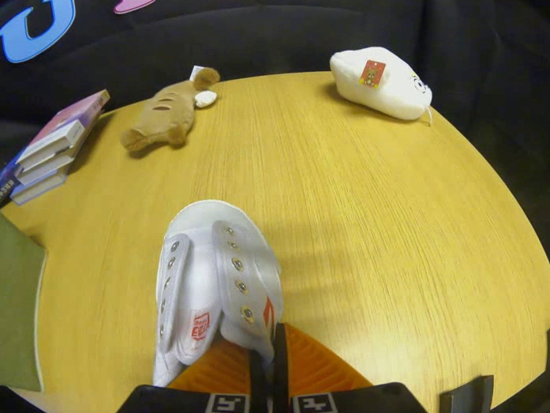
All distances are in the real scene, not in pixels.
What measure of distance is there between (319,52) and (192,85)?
37.6 cm

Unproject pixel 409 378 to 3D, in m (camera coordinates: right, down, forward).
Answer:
(0.109, 0.154, 0.140)

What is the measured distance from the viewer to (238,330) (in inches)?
4.23

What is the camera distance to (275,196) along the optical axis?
28.9 cm

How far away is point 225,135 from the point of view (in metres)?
0.39

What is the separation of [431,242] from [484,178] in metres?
0.17

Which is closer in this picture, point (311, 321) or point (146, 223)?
point (311, 321)

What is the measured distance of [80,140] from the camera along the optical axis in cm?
38.9

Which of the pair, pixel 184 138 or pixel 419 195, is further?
pixel 184 138

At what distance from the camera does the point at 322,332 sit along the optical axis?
0.598 feet

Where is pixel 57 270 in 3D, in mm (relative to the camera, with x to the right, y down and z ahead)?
(-308, 96, 257)

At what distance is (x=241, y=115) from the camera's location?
0.43 metres

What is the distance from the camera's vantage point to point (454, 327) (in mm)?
161

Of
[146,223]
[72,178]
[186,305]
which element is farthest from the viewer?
[72,178]

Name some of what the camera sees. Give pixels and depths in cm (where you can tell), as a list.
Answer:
- round wooden table (391, 245): 22.7 cm
- brown plush toy (166, 118): 36.9 cm
- white plush toy (383, 84): 31.3 cm
- white canvas lace-up shoe (214, 277)

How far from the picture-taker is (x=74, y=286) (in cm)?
24.0

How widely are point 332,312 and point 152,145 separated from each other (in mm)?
407

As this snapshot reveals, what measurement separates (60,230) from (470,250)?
55.2 cm
